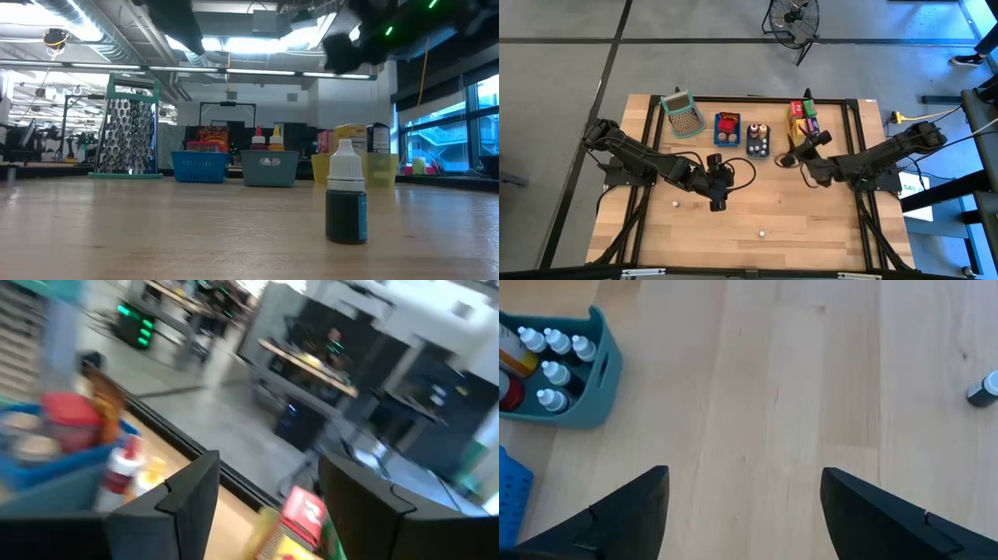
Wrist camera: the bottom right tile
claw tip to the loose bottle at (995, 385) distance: 23.2 centimeters
